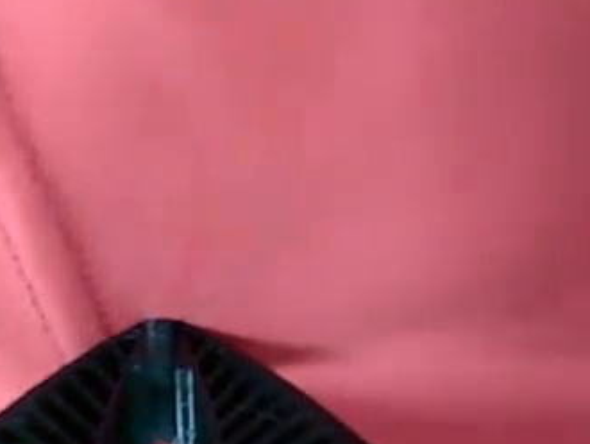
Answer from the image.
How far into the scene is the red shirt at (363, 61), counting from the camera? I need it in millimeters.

Around 99 millimeters.

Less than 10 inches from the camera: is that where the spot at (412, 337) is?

Yes

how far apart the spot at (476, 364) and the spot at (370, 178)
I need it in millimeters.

About 35 millimeters apart.

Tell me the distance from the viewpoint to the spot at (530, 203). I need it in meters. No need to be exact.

Somewhere near 0.11 meters.

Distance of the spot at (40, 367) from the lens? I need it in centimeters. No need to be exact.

11 centimeters from the camera.

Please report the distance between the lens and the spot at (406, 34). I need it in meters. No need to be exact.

0.10 meters.

